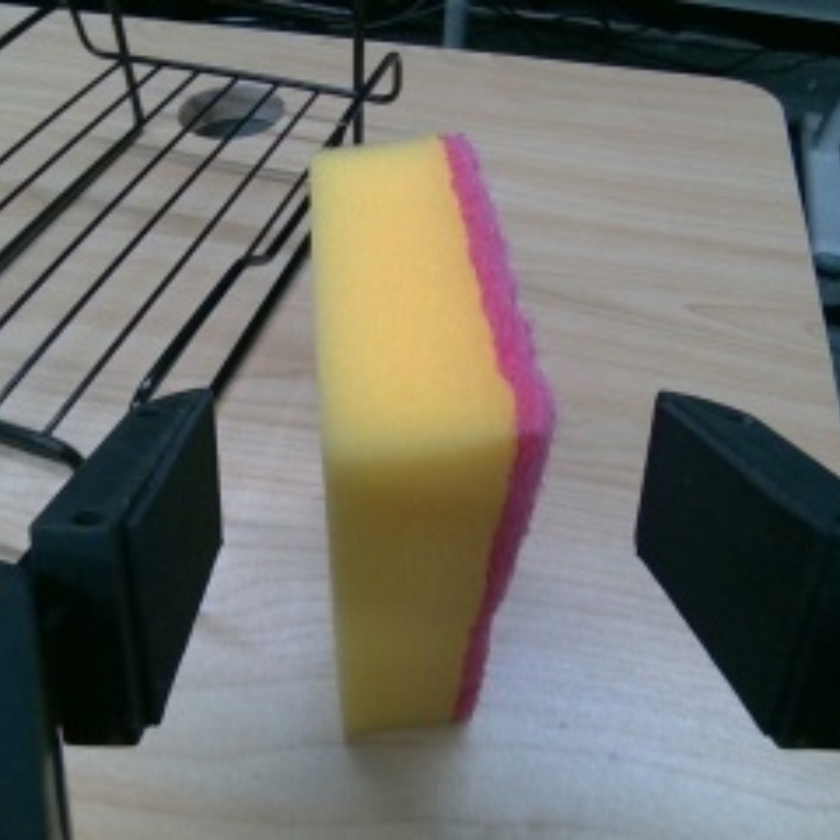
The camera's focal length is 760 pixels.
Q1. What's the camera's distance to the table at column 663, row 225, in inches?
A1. 11.7 inches or so.

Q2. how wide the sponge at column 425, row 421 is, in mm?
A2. Probably around 28 millimeters.

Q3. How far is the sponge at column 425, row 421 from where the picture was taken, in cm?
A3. I'd estimate 9.4 centimeters.

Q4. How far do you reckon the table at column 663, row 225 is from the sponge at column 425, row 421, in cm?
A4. Looks like 24.2 centimeters.

